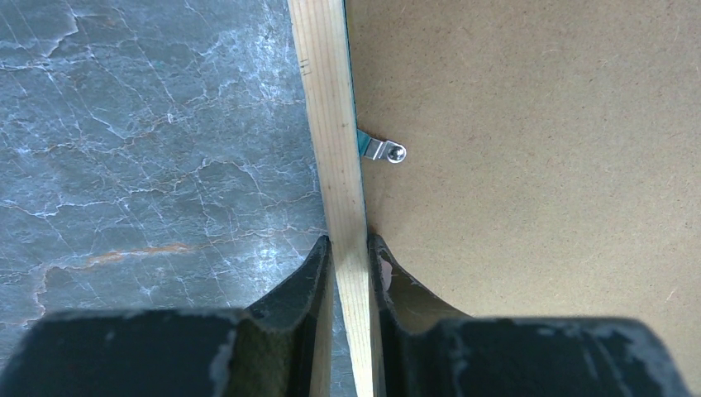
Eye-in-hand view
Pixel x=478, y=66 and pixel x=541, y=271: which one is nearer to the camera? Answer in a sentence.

Looking at pixel x=478, y=66 and pixel x=541, y=271, the camera sits closer to pixel x=478, y=66.

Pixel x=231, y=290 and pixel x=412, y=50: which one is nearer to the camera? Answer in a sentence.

Looking at pixel x=231, y=290 and pixel x=412, y=50, the camera sits closer to pixel x=412, y=50.

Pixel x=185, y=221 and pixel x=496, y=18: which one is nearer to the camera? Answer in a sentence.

Looking at pixel x=185, y=221 and pixel x=496, y=18, the camera sits closer to pixel x=496, y=18.

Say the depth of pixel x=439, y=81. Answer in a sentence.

Seen from the camera, pixel x=439, y=81 lies at a depth of 12.1 centimetres.

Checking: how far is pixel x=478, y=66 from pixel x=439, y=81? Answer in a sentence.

Measured in 3D, the distance from pixel x=478, y=66 to pixel x=439, y=81 is 1.3 centimetres.

